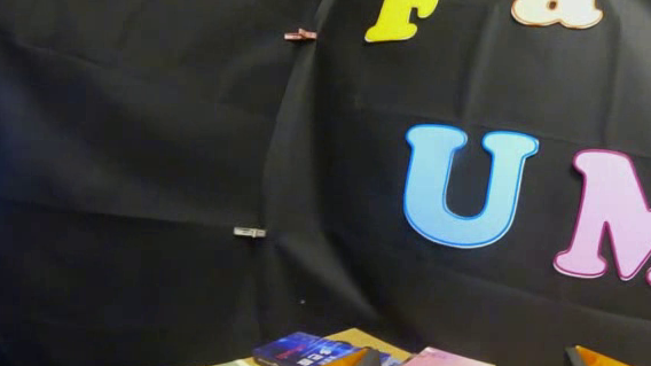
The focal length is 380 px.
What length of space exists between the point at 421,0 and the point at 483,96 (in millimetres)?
503

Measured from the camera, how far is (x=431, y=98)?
977 mm

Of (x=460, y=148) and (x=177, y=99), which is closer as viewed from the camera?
(x=460, y=148)

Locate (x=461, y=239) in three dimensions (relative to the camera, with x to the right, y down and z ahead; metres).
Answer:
(0.320, 0.156, 0.845)

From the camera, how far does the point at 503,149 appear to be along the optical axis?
0.805 m

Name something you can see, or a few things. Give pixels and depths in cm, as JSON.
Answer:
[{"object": "dark blue cover", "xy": [299, 350], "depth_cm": 74.9}]

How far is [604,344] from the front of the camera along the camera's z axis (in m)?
0.568

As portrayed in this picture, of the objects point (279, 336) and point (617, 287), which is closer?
point (617, 287)

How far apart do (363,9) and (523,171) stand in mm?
919

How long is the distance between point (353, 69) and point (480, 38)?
1.456 ft

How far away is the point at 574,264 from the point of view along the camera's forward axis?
648 mm

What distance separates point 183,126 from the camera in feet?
3.765

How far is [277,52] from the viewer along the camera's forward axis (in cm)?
134.5

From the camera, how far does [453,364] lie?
633 millimetres

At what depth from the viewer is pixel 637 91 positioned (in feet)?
1.965

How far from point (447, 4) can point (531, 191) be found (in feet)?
2.388

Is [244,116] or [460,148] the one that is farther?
[244,116]

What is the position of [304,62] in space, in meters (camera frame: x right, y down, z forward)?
(-0.111, -0.509, 1.371)
